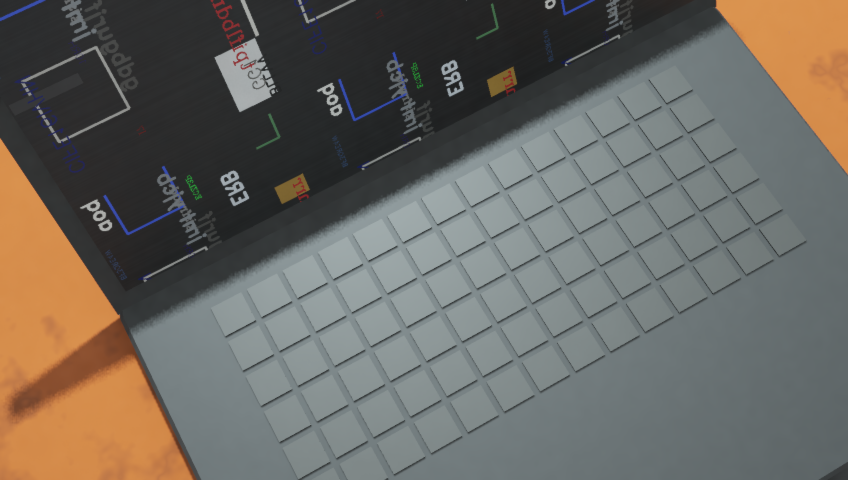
Q1. How far is it from the laptop at (447, 233) over to the surface at (807, 274) (centimeters)? No need to be exact.
A1. 17 centimeters

Q2. Camera-to-surface at (265, 429) range (centimeters)? No need to be exact.
A2. 49 centimeters

Q3. Is the laptop at (447, 233) less than 30 centimeters from the camera? Write 1 for yes and 0 for no.
A3. 0

Q4. Between the surface at (265, 429) and the surface at (74, 160), how far is it (centimeters)? No need to be exact.
A4. 15 centimeters

